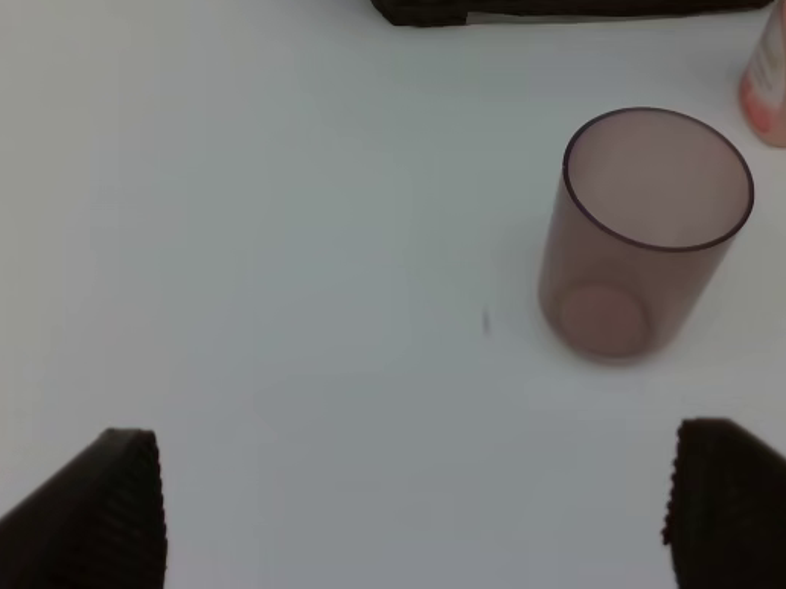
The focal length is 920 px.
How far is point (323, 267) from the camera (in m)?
0.433
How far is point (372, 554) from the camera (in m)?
0.355
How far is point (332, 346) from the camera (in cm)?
40.8
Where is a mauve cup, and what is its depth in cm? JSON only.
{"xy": [654, 201], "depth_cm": 37.7}
